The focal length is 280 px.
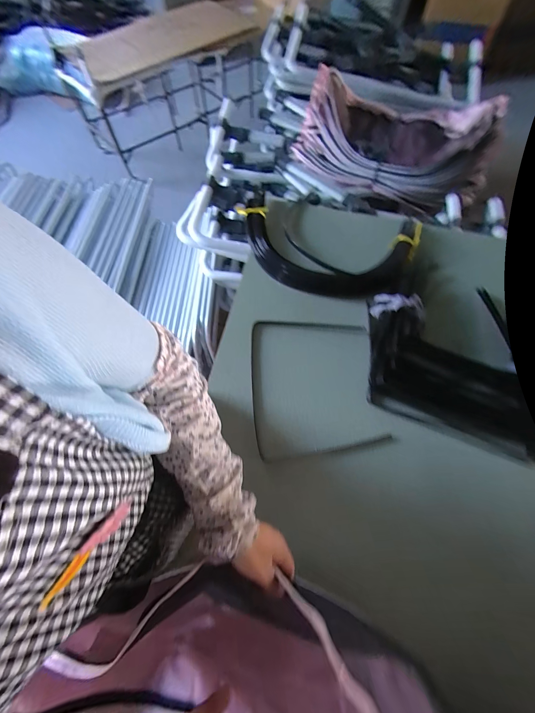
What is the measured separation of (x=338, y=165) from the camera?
1011 mm

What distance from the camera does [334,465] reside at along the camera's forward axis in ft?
1.80

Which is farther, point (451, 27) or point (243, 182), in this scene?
point (451, 27)

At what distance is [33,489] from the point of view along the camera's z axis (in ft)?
0.48

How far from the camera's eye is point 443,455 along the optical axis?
1.802ft

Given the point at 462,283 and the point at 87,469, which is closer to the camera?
the point at 87,469

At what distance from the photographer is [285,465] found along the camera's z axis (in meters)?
0.55

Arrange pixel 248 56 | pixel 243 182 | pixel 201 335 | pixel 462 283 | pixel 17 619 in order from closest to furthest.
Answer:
pixel 17 619 → pixel 462 283 → pixel 201 335 → pixel 243 182 → pixel 248 56

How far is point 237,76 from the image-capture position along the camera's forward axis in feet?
6.55

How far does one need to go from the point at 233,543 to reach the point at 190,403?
0.17 metres

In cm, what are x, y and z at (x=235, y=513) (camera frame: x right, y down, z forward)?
(-3.6, 18.1, 32.2)

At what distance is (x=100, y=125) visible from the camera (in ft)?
6.51

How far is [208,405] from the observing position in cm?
35.5

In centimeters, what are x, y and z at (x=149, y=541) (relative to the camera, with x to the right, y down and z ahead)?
(-14.9, 23.4, 35.3)

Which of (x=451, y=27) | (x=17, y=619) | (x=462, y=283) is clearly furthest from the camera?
(x=451, y=27)

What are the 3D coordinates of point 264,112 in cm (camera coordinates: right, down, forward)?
(-1.3, -107.9, 123.3)

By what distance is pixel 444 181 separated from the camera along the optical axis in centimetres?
92.7

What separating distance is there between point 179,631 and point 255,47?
8.359 feet

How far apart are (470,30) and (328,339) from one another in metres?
1.98

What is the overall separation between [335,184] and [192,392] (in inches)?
40.78

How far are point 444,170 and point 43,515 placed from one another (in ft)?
4.09

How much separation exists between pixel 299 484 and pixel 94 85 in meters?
2.48

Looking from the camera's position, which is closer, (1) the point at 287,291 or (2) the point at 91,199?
(1) the point at 287,291
